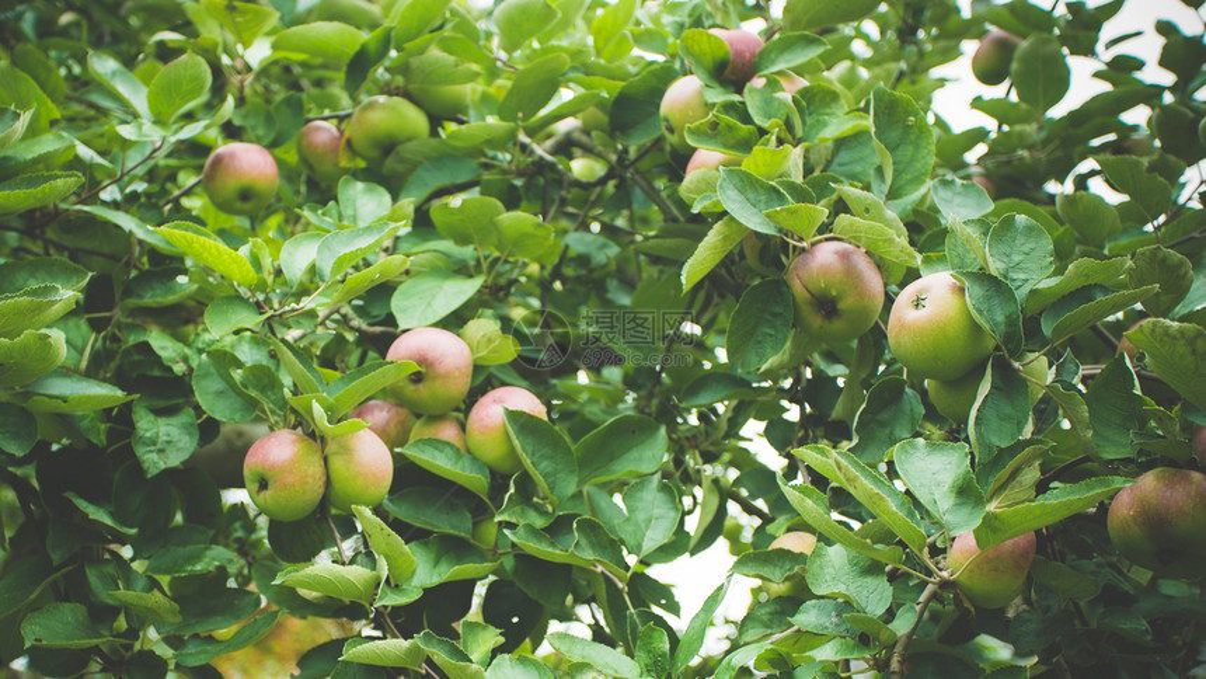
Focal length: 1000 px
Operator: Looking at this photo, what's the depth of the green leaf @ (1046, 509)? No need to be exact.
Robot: 23 inches.
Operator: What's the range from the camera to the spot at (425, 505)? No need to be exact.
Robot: 32 inches.
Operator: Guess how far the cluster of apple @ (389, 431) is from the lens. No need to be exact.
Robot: 34 inches.
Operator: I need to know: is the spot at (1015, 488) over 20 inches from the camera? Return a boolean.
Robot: True
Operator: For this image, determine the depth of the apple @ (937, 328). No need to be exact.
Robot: 26 inches.
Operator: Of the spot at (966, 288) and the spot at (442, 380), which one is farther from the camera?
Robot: The spot at (442, 380).
